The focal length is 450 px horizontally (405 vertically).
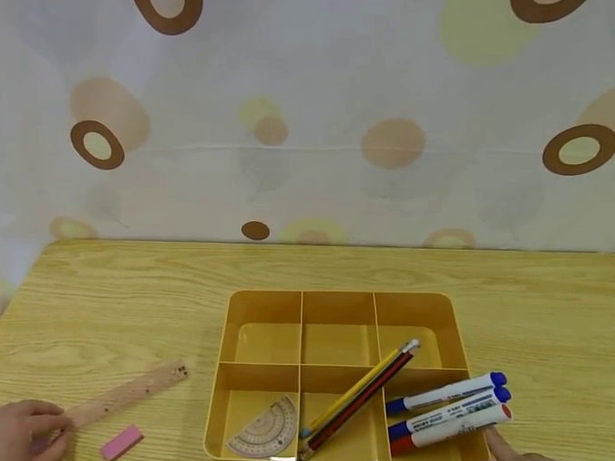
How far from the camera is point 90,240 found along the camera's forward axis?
2.306 feet

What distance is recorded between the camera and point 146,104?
536 mm

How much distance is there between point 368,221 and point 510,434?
0.343m

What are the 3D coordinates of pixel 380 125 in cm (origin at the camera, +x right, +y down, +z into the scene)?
(8.5, -13.7, 55.8)

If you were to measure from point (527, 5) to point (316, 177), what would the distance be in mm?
290

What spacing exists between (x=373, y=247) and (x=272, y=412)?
0.317 m

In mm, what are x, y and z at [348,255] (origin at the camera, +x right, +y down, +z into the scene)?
(62, 41, 683)

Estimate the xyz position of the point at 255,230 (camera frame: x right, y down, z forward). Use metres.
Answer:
(-0.080, 0.001, 0.699)

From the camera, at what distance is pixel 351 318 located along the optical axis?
1.709 feet

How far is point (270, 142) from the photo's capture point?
1.901 ft

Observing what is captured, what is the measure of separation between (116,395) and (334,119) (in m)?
0.446

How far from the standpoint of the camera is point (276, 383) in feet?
1.683

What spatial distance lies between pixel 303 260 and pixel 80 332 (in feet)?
1.091

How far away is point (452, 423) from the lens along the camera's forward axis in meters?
0.419

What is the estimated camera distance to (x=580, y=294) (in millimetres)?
615

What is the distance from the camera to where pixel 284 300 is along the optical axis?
1.722 ft

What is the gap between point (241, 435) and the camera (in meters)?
0.471

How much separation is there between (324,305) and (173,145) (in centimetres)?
29.5
